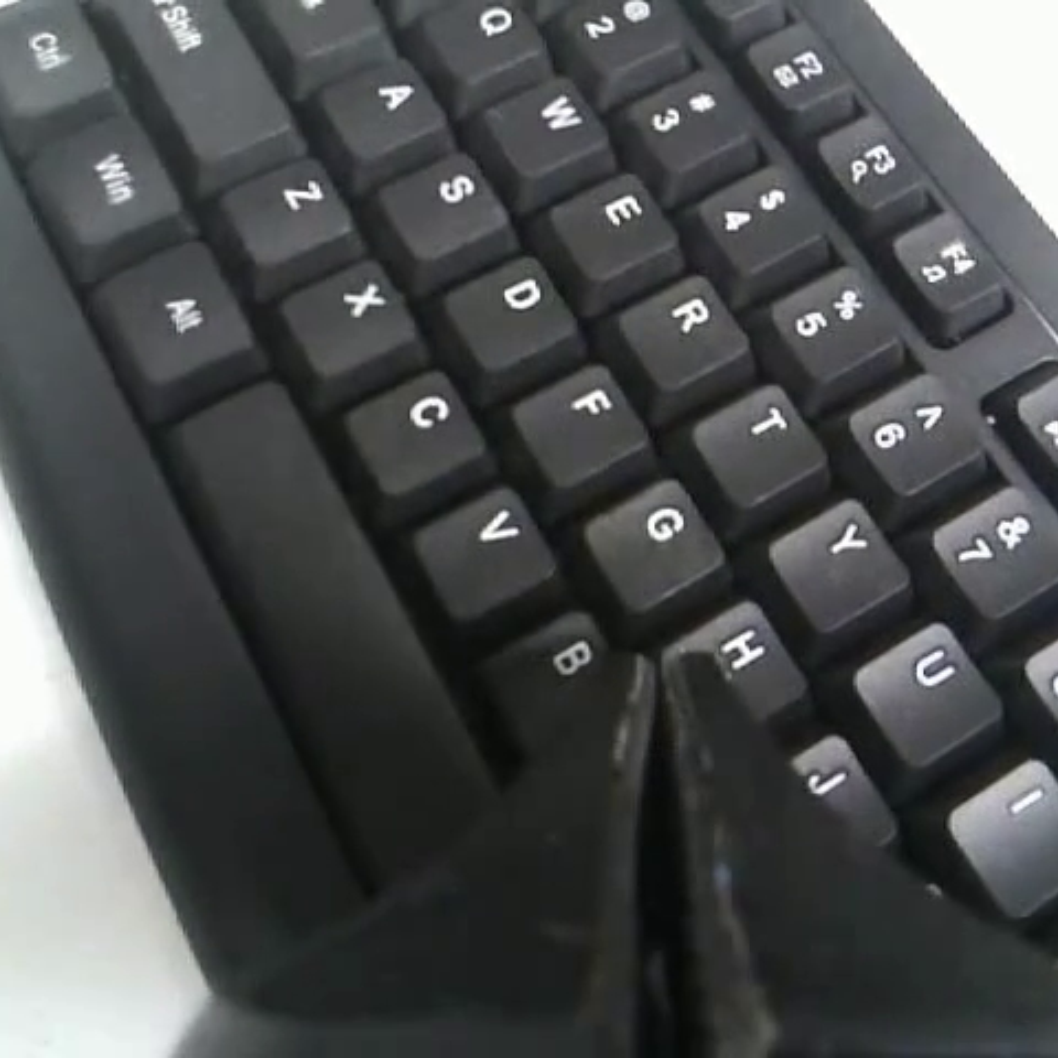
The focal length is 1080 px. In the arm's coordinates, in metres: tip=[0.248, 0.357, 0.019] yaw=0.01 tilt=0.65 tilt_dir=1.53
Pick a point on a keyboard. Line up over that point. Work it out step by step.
Keyboard: at (463, 351)
Spot straight below the gripper: (652, 792)
Offset right in the picture ≈ -0.025 m
Offset up in the picture ≈ 0.056 m
Picture right, in the arm's axes = (cos(yaw), sin(yaw)) = (cos(0.01), sin(0.01)) = (1.000, 0.010)
Picture up, in the arm's axes = (-sin(yaw), cos(yaw)) = (-0.010, 1.000)
Move = offset right × picture right + offset up × picture up = -0.025 × (1.000, 0.010) + 0.056 × (-0.010, 1.000) = (-0.026, 0.056) m
Goal = tip + move = (0.248, 0.357) + (-0.026, 0.056) = (0.222, 0.413) m
Length of the move = √((-0.026)² + 0.056²) = 0.062 m
Lined up to begin with (within 0.02 m)? 0.062 ≥ 0.02, so no
